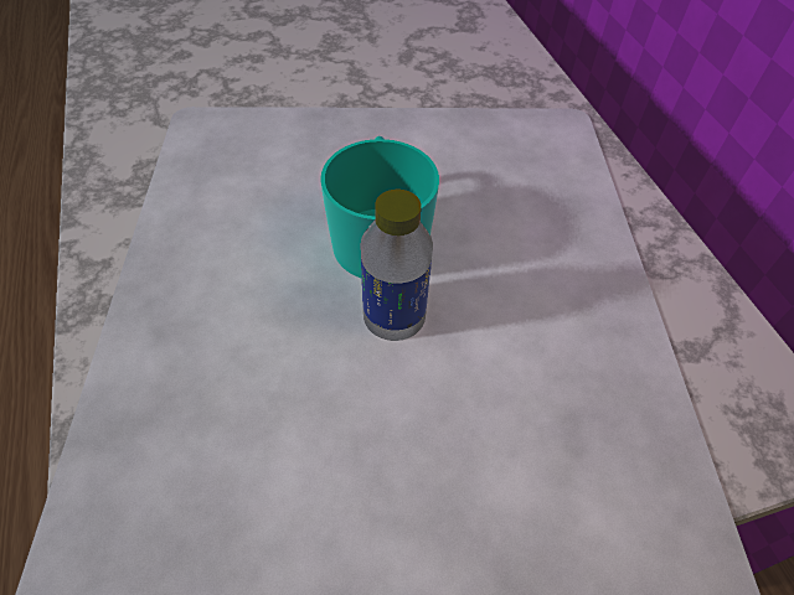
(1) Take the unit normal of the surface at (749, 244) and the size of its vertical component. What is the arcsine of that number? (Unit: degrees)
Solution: 0
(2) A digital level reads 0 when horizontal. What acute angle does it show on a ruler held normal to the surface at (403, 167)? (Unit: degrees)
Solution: 3
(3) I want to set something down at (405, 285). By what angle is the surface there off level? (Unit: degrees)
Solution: 90
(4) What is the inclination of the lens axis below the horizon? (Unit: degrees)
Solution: 53
